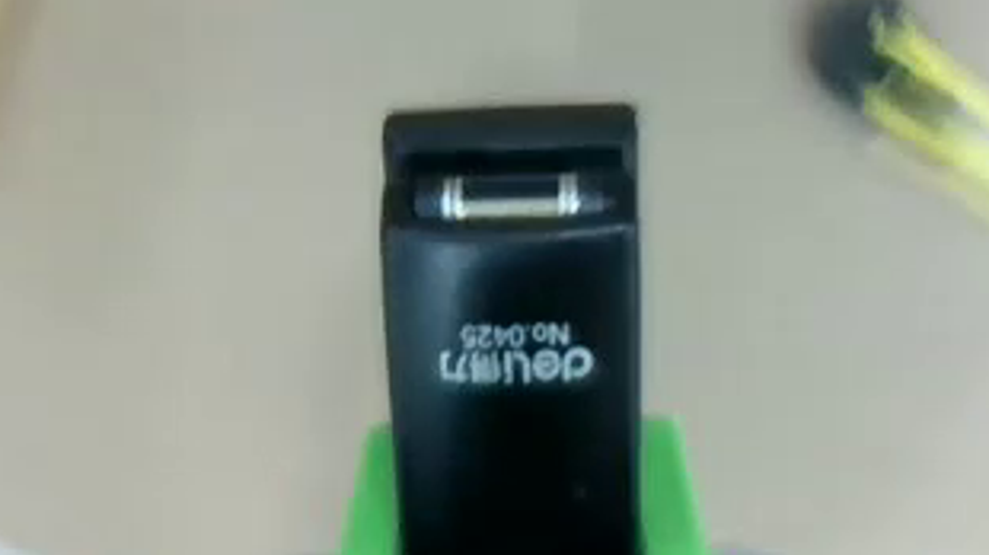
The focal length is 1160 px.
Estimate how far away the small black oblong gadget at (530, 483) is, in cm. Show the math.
Actual size ≈ 2.5 cm
Edge pixels: (400, 486), (639, 481)
Size in the image = sqrt((639 - 400)^2 + (486 - 481)^2) = 239 px
Distance from the camera = focal length * actual size / size in the image = 1160 * 2.5 / 239 = 12.1 cm
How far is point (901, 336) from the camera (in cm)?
39.9
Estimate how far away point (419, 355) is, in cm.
11.7
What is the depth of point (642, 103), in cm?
36.8
